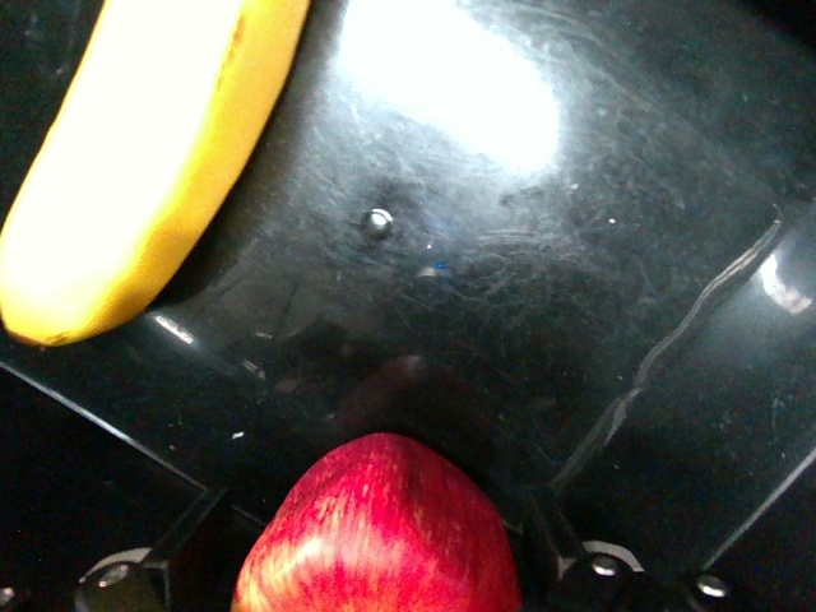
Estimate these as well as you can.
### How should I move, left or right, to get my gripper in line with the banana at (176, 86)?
left

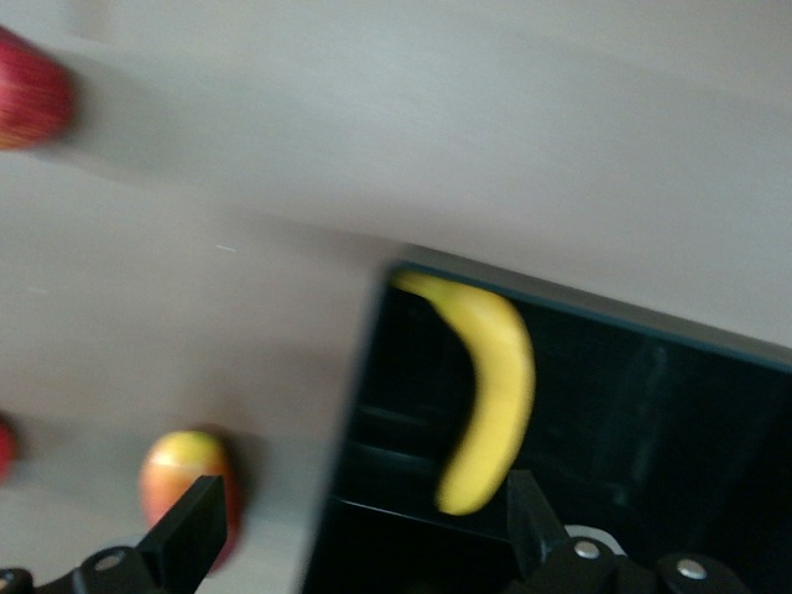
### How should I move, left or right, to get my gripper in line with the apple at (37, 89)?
left

